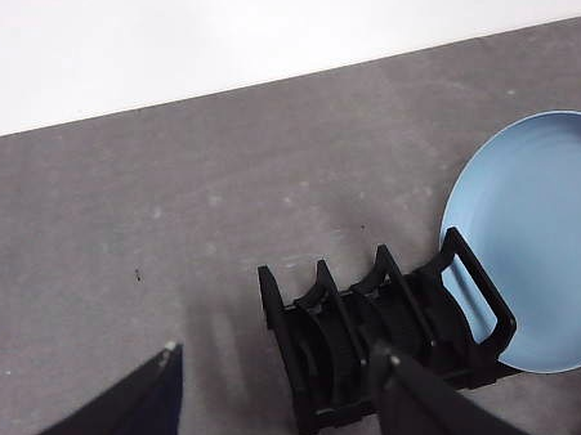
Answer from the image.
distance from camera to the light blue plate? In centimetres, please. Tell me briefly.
Somewhere near 47.6 cm.
